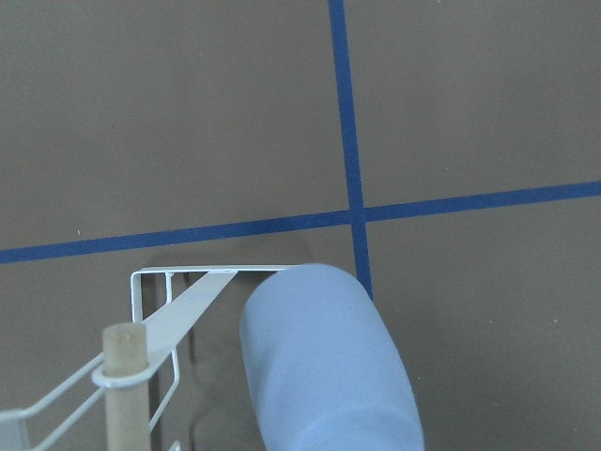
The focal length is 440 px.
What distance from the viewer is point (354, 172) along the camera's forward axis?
30.7 centimetres

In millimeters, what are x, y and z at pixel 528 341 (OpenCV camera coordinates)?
(163, 82, 312)

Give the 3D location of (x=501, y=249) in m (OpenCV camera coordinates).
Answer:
(0.142, 0.016, 0.307)

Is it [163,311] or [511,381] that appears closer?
[163,311]

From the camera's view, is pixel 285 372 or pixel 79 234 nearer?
pixel 285 372

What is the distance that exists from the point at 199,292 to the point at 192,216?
0.277 feet

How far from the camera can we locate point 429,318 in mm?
315

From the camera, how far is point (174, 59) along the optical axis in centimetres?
30.6

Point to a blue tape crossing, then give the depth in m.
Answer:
(357, 215), 0.310 m

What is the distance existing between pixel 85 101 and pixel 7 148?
7.0 cm

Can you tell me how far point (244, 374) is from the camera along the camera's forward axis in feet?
1.067

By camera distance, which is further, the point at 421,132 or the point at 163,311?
the point at 421,132

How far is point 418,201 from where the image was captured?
30.7 centimetres

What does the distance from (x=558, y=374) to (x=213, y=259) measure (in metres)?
0.263

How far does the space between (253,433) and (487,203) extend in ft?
0.792

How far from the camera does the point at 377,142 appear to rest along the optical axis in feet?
0.999

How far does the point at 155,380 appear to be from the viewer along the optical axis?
32.9cm

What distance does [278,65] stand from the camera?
0.303 metres
